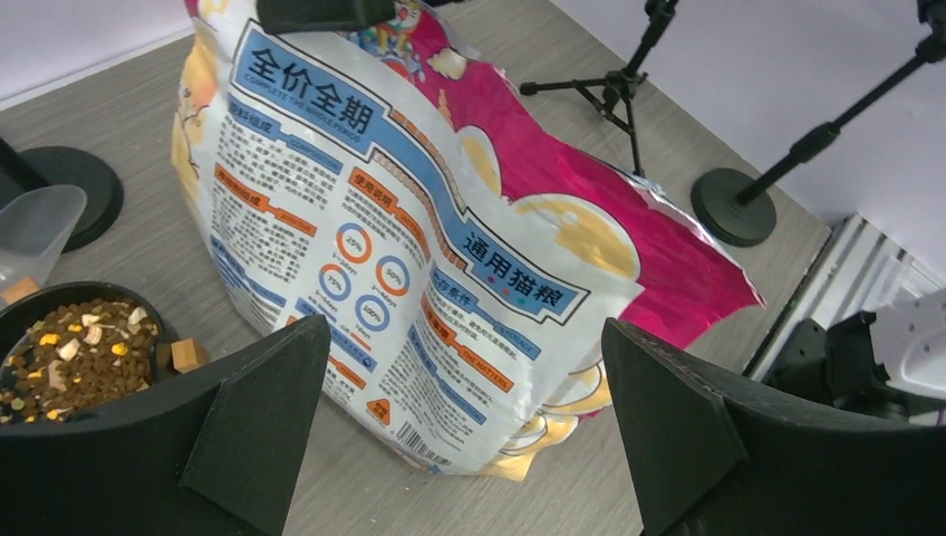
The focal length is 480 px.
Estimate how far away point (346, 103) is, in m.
0.234
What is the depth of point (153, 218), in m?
0.452
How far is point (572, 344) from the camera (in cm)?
21.5
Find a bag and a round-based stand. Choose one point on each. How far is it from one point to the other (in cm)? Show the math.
Bag: at (402, 217), depth: about 25.0 cm
Round-based stand: at (740, 223), depth: about 57.9 cm
Difference in the image plane: about 36.1 cm
Depth difference = 57.9 - 25.0 = 32.9 cm
Straight-line distance = sqrt(difference in the image plane^2 + depth difference^2) = sqrt(36.1^2 + 32.9^2) = 48.8 cm
